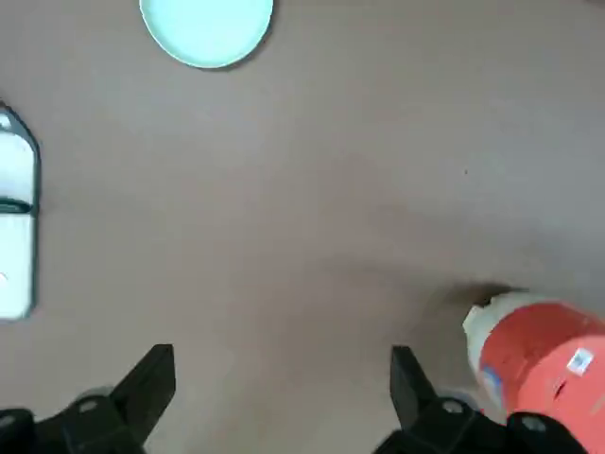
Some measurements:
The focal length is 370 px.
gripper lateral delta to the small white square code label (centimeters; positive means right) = 32.6
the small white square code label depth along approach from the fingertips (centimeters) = 25.6
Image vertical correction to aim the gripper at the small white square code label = down
